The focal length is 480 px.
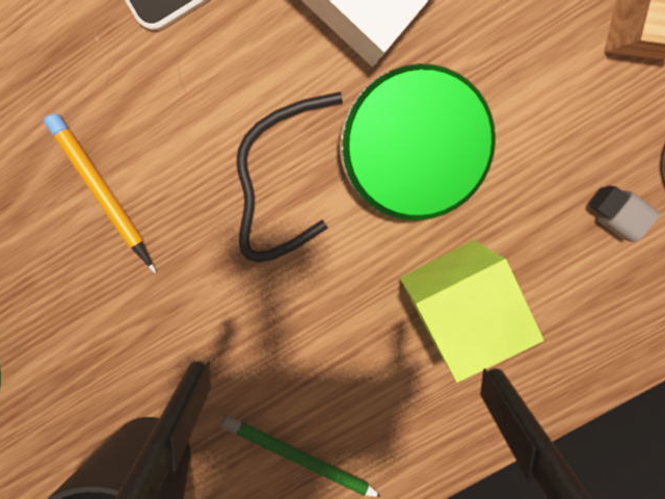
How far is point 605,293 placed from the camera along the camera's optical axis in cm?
32.3

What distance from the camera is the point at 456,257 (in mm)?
298

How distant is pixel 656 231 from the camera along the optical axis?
316mm

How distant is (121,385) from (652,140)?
1.241 ft

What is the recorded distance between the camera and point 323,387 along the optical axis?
0.33 metres

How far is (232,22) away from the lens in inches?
10.98

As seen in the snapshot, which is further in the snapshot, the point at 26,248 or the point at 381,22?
the point at 26,248

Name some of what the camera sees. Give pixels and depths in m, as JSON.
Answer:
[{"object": "pen", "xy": [297, 456], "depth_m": 0.332}, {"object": "cube", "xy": [472, 309], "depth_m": 0.266}, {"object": "cup", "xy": [117, 466], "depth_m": 0.266}, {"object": "plug", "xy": [623, 212], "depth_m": 0.294}, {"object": "can", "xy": [418, 141], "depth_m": 0.263}]

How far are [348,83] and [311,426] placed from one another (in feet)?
0.76

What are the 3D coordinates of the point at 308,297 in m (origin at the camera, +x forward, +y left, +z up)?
(0.317, 0.016, -0.032)

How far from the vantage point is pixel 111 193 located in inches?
11.53

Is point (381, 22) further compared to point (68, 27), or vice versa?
point (68, 27)

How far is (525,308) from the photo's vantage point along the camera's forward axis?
0.875 feet

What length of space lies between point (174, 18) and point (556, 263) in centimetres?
27.9

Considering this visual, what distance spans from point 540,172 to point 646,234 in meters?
0.08

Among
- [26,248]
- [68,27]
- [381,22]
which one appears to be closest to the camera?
[381,22]

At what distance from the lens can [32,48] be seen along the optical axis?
0.910ft

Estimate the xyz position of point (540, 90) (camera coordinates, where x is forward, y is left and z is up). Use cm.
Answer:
(29.4, -12.6, 9.5)
